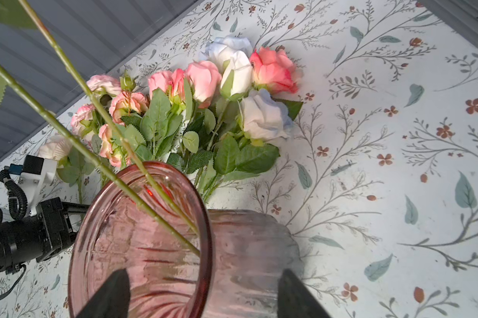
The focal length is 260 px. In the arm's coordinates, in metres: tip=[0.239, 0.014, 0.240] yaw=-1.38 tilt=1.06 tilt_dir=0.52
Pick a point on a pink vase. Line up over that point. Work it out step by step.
Pink vase: pixel (112, 247)
Going straight down, the gripper lands at: (311, 285)
Gap right in the image ≈ -0.087 m
Gap up in the image ≈ 0.022 m
Image right, in the arm's axes = (cos(yaw), sin(yaw)) = (cos(-1.38), sin(-1.38)) = (0.190, -0.982)
Image up, in the arm's axes = (-sin(yaw), cos(yaw)) = (0.982, 0.190)
Move = gap right × image right + gap up × image up = -0.087 × (0.190, -0.982) + 0.022 × (0.982, 0.190) = (0.005, 0.090) m
Goal = tip + move = (0.239, 0.014) + (0.005, 0.090) = (0.244, 0.104) m
Distance to move = √(0.005² + 0.090²) = 0.090 m
Lined up to begin with (within 0.02 m)? 0.090 ≥ 0.02, so no
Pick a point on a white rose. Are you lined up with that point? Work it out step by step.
White rose: pixel (266, 120)
Going straight down, the gripper lands at: (311, 285)
Gap right in the image ≈ -0.008 m
Gap up in the image ≈ 0.163 m
Image right, in the arm's axes = (cos(yaw), sin(yaw)) = (cos(-1.38), sin(-1.38)) = (0.190, -0.982)
Image up, in the arm's axes = (-sin(yaw), cos(yaw)) = (0.982, 0.190)
Move = gap right × image right + gap up × image up = -0.008 × (0.190, -0.982) + 0.163 × (0.982, 0.190) = (0.159, 0.039) m
Goal = tip + move = (0.239, 0.014) + (0.159, 0.039) = (0.398, 0.053) m
Distance to move = √(0.159² + 0.039²) = 0.164 m
Lined up (within 0.02 m)? 0.164 ≥ 0.02, so no
